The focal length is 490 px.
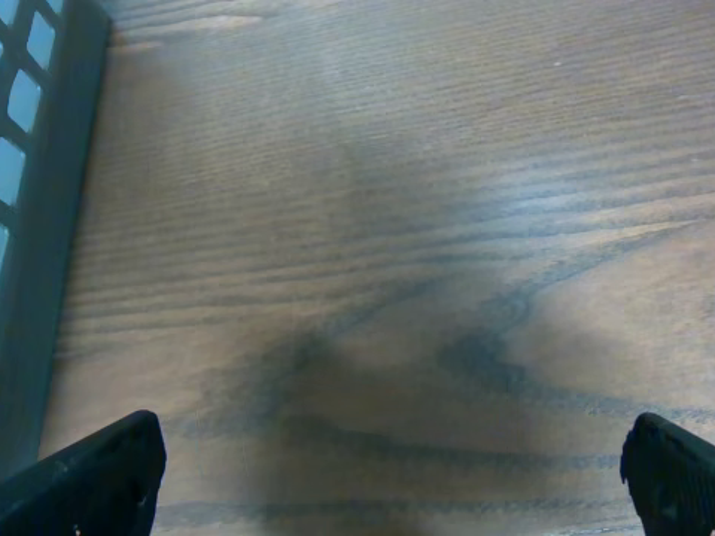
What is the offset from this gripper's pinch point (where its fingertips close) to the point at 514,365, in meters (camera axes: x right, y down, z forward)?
(0.055, 0.004, 0.087)

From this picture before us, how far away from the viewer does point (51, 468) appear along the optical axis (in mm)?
75

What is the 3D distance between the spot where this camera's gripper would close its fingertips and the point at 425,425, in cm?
9.1

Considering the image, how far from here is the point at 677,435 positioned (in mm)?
77

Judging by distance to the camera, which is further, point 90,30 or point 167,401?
point 90,30

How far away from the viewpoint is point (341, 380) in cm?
19.3

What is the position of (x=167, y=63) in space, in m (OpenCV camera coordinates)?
(-0.107, -0.116, 0.280)

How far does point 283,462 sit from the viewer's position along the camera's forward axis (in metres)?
0.185

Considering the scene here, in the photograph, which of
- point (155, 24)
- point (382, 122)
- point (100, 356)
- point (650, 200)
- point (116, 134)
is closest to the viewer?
point (650, 200)

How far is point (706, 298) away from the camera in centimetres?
17.6

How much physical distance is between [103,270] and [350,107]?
0.142 m

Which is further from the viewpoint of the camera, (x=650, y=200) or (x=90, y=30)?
(x=90, y=30)

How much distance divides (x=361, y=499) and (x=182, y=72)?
0.784 ft

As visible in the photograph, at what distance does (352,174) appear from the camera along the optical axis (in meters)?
0.228

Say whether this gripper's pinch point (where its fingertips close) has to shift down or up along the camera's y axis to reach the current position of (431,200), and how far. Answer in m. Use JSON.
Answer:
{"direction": "up", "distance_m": 0.064}

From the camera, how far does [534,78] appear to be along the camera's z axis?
0.230 metres

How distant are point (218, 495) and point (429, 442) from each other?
8.2 centimetres

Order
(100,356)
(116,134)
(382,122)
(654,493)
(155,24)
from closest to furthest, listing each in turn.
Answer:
(654,493) < (100,356) < (382,122) < (116,134) < (155,24)

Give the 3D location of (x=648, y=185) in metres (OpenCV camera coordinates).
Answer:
(0.124, -0.035, 0.198)

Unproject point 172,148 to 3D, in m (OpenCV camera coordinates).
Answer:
(-0.095, -0.062, 0.255)

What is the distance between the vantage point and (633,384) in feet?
0.560

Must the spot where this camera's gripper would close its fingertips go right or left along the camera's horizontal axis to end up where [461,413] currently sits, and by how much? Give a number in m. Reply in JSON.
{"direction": "right", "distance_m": 0.034}

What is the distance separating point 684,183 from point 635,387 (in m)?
0.091

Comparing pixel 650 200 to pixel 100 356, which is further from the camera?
pixel 100 356

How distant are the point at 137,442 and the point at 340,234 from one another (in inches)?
5.45

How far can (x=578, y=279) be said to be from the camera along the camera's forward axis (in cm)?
18.9

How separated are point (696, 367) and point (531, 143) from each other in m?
0.114
